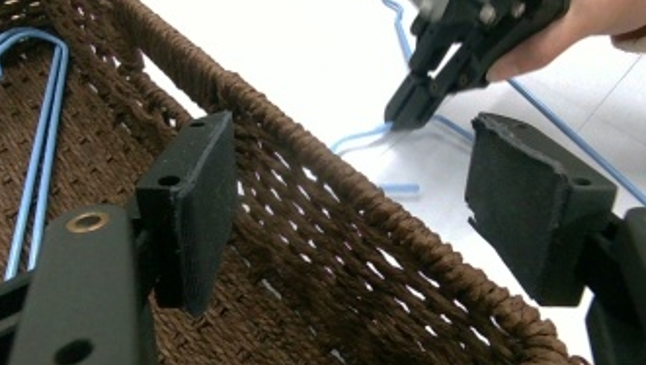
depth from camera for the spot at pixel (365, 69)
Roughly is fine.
0.36 meters
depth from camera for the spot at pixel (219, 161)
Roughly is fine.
0.10 meters
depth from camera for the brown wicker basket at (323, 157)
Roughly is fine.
0.15 meters
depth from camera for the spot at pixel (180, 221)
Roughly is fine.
0.08 meters
